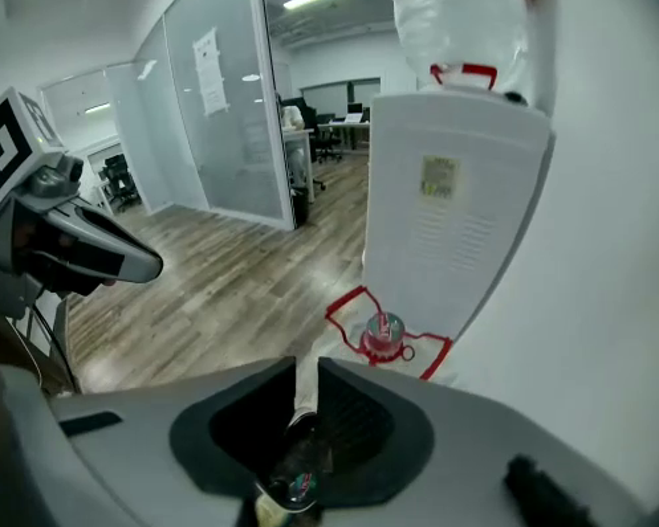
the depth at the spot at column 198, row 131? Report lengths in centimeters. 147.8 cm
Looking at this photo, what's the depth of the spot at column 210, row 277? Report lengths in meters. 1.197 m
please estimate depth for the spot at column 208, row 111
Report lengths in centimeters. 128.1 cm
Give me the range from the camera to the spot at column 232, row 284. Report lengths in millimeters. 1149 mm
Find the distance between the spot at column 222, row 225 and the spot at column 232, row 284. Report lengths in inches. 38.1 in
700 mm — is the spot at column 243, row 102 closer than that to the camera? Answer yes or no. no
